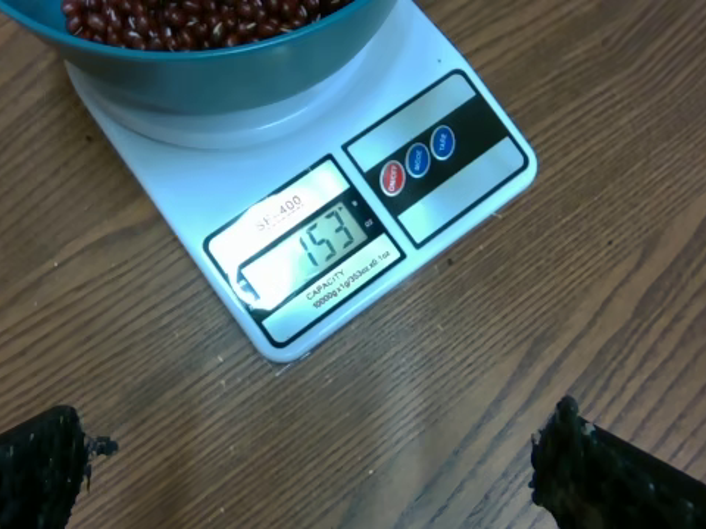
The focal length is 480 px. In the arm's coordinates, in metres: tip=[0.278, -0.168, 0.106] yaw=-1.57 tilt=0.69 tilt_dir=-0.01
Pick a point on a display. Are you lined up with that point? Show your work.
Display: pixel (314, 247)
Going straight down, the gripper lands at: (315, 406)
Gap right in the image: about -0.002 m
Gap up in the image: about 0.066 m
Image right, in the arm's axes = (cos(yaw), sin(yaw)) = (cos(-1.57), sin(-1.57)) = (0.001, -1.000)
Image up, in the arm's axes = (-sin(yaw), cos(yaw)) = (1.000, 0.001)
Move = gap right * image right + gap up * image up = -0.002 * (0.001, -1.000) + 0.066 * (1.000, 0.001) = (0.066, 0.002) m
Goal = tip + move = (0.278, -0.168) + (0.066, 0.002) = (0.344, -0.166) m
Distance to move = sqrt(0.066^2 + 0.002^2) = 0.066 m
Lined up (within 0.02 m)? 0.066 >= 0.02, so no
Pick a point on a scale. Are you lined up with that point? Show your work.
Scale: pixel (316, 190)
Going straight down, the gripper lands at: (315, 406)
Gap right in the image: about -0.001 m
Gap up in the image: about 0.091 m
Image right, in the arm's axes = (cos(yaw), sin(yaw)) = (cos(-1.57), sin(-1.57)) = (0.001, -1.000)
Image up, in the arm's axes = (-sin(yaw), cos(yaw)) = (1.000, 0.001)
Move = gap right * image right + gap up * image up = -0.001 * (0.001, -1.000) + 0.091 * (1.000, 0.001) = (0.091, 0.001) m
Goal = tip + move = (0.278, -0.168) + (0.091, 0.001) = (0.369, -0.167) m
Distance to move = sqrt(0.091^2 + 0.001^2) = 0.091 m
Lined up (within 0.02 m)? 0.091 >= 0.02, so no
